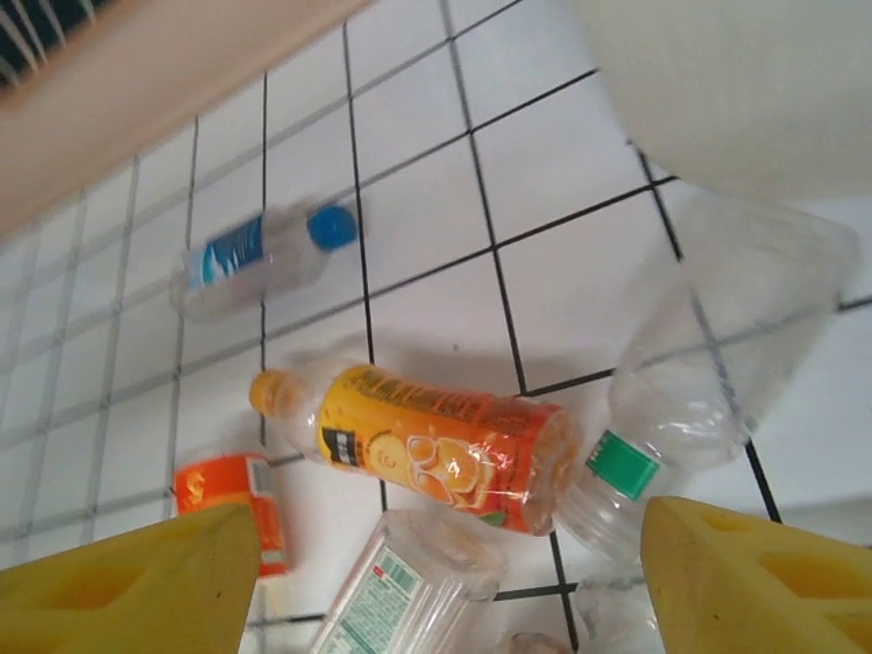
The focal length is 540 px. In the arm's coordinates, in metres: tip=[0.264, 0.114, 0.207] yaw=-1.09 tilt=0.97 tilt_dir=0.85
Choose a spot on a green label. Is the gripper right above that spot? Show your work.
Green label: pixel (624, 465)
Going straight down, the gripper lands at: (630, 551)
Gap right in the picture ≈ 0.004 m
Gap up in the picture ≈ 0.034 m
Picture right, in the arm's axes = (cos(yaw), sin(yaw)) = (cos(-1.09), sin(-1.09)) = (0.462, -0.887)
Picture up, in the arm's axes = (-sin(yaw), cos(yaw)) = (0.887, 0.462)
Move = gap right × picture right + gap up × picture up = 0.004 × (0.462, -0.887) + 0.034 × (0.887, 0.462) = (0.032, 0.012) m
New position = tip + move = (0.264, 0.114) + (0.032, 0.012) = (0.296, 0.126) m
Length of the move = √(0.032² + 0.012²) = 0.034 m
Lined up (within 0.02 m)? 0.034 ≥ 0.02, so no
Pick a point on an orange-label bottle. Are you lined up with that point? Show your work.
Orange-label bottle: pixel (436, 443)
Going straight down, the gripper lands at: (630, 551)
Gap right in the picture ≈ -0.077 m
Gap up in the picture ≈ 0.050 m
Picture right, in the arm's axes = (cos(yaw), sin(yaw)) = (cos(-1.09), sin(-1.09)) = (0.462, -0.887)
Picture up, in the arm's axes = (-sin(yaw), cos(yaw)) = (0.887, 0.462)
Move = gap right × picture right + gap up × picture up = -0.077 × (0.462, -0.887) + 0.050 × (0.887, 0.462) = (0.009, 0.091) m
New position = tip + move = (0.264, 0.114) + (0.009, 0.091) = (0.273, 0.205) m
Length of the move = √(0.009² + 0.091²) = 0.091 m
Lined up (within 0.02 m)? 0.091 ≥ 0.02, so no
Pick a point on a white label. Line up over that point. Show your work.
White label: pixel (402, 593)
Going straight down, the gripper lands at: (630, 551)
Gap right in the picture ≈ -0.098 m
Gap up in the picture ≈ -0.014 m
Picture right, in the arm's axes = (cos(yaw), sin(yaw)) = (cos(-1.09), sin(-1.09)) = (0.462, -0.887)
Picture up, in the arm's axes = (-sin(yaw), cos(yaw)) = (0.887, 0.462)
Move = gap right × picture right + gap up × picture up = -0.098 × (0.462, -0.887) + (-0.014) × (0.887, 0.462) = (-0.058, 0.080) m
New position = tip + move = (0.264, 0.114) + (-0.058, 0.080) = (0.206, 0.194) m
Length of the move = √((-0.058)² + 0.080²) = 0.099 m
Lined up before moving (within 0.02 m)? 0.099 ≥ 0.02, so no
